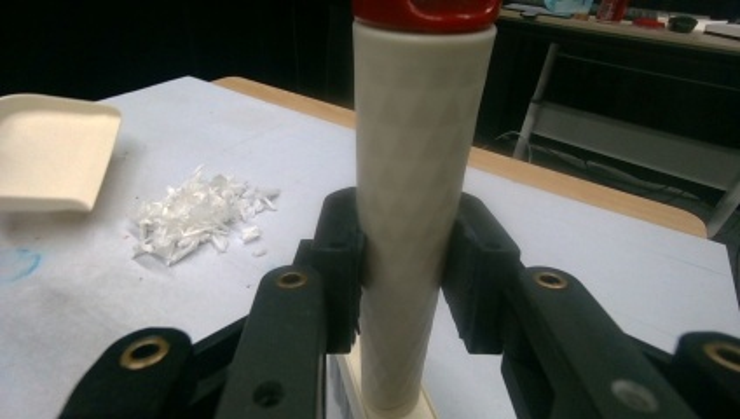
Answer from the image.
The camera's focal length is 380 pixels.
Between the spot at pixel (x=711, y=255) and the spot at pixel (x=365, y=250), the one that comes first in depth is the spot at pixel (x=365, y=250).
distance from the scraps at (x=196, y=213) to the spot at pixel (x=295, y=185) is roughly 0.106 metres
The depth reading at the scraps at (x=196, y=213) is 0.354 metres.
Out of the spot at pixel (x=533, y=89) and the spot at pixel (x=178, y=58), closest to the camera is the spot at pixel (x=178, y=58).
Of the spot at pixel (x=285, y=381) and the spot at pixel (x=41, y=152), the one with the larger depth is the spot at pixel (x=41, y=152).
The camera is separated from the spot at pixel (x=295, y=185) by 0.415 metres.
